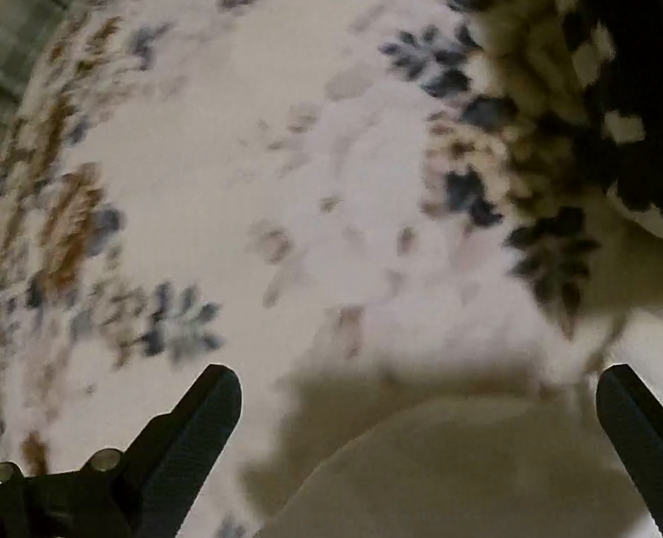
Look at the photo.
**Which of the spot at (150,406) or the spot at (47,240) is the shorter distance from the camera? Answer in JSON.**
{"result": "spot at (150,406)"}

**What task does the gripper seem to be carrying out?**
Possibly handling or arranging fabric

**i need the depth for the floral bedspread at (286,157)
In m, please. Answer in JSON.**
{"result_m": 0.258}

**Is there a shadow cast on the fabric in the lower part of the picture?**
Yes, a shadow falls on the fabric there.

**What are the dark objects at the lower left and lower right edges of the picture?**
Gripper fingers

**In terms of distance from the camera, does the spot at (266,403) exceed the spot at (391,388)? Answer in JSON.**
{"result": true}

